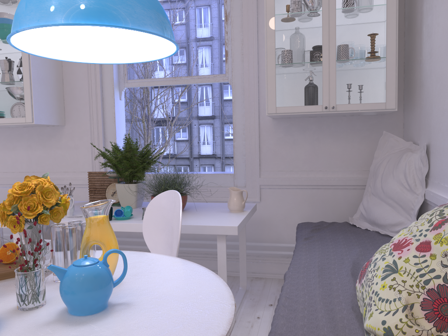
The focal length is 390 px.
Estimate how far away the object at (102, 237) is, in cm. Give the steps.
Endpoints: (112, 199), (112, 275)
True span ≈ 23.9 cm
Apparent span = 275 − 199 = 76 px
Distance from the camera = focal length × true span / apparent span = 390 × 23.9 / 76 = 122.6 cm
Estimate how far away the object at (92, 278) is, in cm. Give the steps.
Endpoints: (59, 291), (127, 271)
True span ≈ 19.2 cm
Apparent span = √((127 − 59)² + (291 − 271)²) = 71 px
Distance from the camera = focal length × true span / apparent span = 390 × 19.2 / 71 = 105.5 cm
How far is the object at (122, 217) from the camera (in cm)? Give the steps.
Endpoints: (112, 218), (132, 216)
True span ≈ 12.0 cm
Apparent span = √((132 − 112)² + (218 − 216)²) = 20 px
Distance from the camera = focal length × true span / apparent span = 390 × 12.0 / 20 = 234.0 cm
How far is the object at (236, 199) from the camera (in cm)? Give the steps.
Endpoints: (235, 187), (235, 212)
True span ≈ 16.3 cm
Apparent span = 212 − 187 = 25 px
Distance from the camera = focal length × true span / apparent span = 390 × 16.3 / 25 = 254.3 cm
